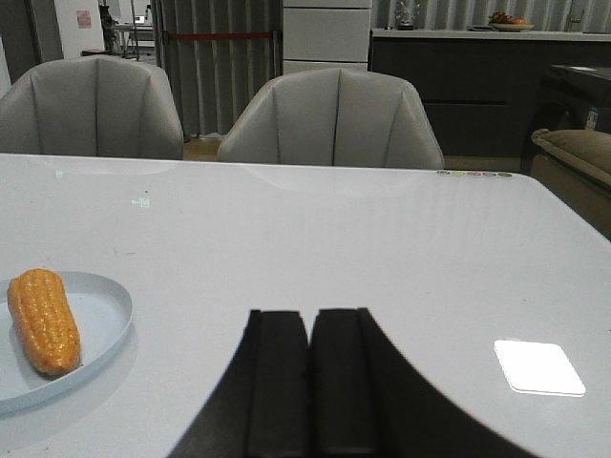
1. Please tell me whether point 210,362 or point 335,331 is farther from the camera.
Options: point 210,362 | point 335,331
point 210,362
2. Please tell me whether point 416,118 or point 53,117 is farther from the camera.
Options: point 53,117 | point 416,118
point 53,117
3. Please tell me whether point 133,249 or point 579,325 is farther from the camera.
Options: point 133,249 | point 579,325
point 133,249
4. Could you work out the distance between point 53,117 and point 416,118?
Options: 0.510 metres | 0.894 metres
0.894 metres
